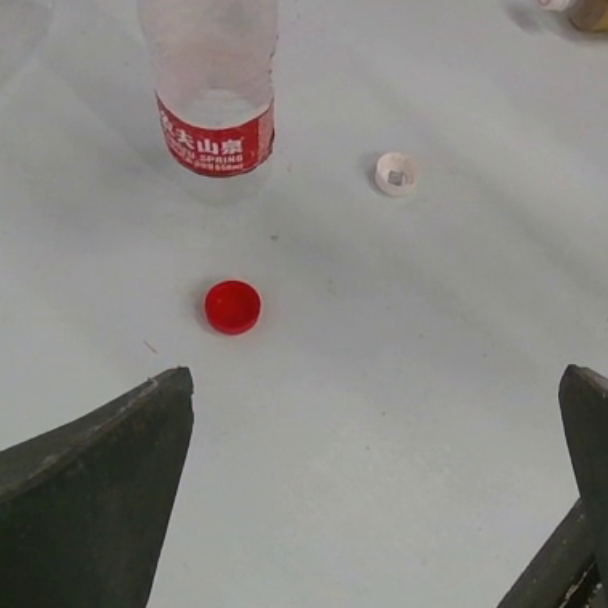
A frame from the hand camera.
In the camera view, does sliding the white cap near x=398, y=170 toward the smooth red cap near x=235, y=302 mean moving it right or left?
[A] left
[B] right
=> [A]
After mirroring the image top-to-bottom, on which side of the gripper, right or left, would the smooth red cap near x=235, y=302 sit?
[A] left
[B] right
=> [A]
